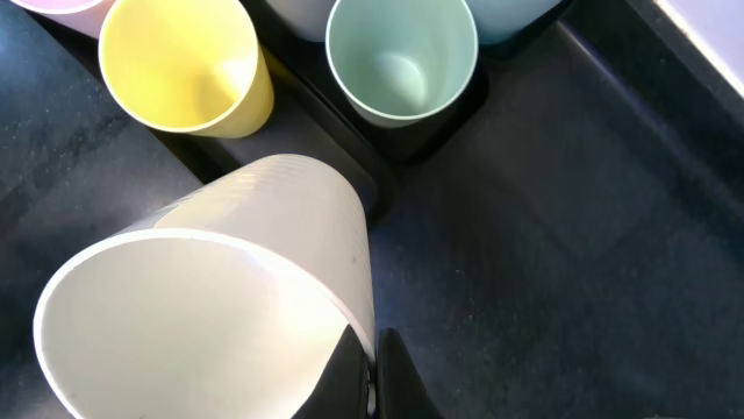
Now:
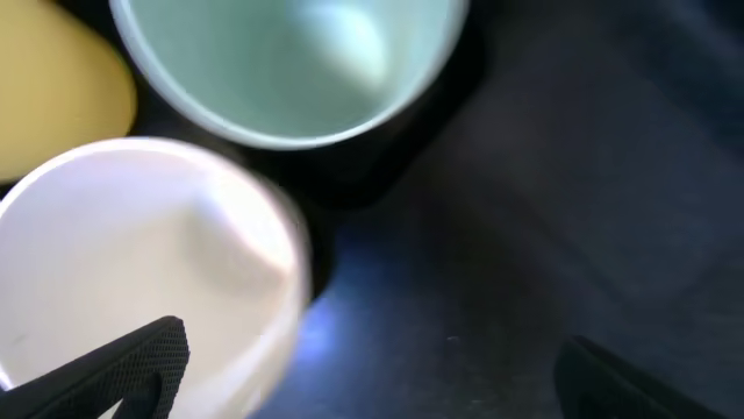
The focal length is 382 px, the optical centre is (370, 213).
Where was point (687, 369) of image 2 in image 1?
[612, 305]
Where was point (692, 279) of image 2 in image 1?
[614, 243]
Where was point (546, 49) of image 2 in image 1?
[522, 92]
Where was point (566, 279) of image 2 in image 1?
[532, 237]
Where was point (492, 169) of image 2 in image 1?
[487, 162]
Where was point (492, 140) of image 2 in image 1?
[487, 144]
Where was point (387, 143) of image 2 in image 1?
[423, 141]
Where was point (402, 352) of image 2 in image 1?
[424, 278]
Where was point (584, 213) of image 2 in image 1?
[544, 194]
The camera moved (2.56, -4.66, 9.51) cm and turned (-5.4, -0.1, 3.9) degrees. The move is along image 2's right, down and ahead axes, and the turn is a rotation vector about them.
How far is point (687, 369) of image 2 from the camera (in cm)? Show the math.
In image 1: (612, 305)
Lens distortion: small
With the camera's turn undone = (612, 305) rotated by (5.4, 0.1, -3.9) degrees = (613, 251)
Disparity in y = 251 - 369 = -118 px
Pixels from centre = 251 - 213 = 38 px
Depth = (focal length * move down - pixels from centre * move ahead) / disparity = (382 * (-4.66) - 38 * 9.51) / (-118) = (-1780.12 - 361.38) / (-118) = -2141.5 / (-118) = 18.1 cm
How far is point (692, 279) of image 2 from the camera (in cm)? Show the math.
In image 1: (614, 243)
Lens distortion: small
With the camera's turn undone = (614, 243) rotated by (5.4, 0.1, -3.9) degrees = (615, 190)
Disparity in y = 190 - 279 = -89 px
Pixels from centre = 190 - 213 = -23 px
Depth = (focal length * move down - pixels from centre * move ahead) / disparity = (382 * (-4.66) - (-23) * 9.51) / (-89) = (-1780.12 - (-218.73)) / (-89) = -1561.39 / (-89) = 17.5 cm
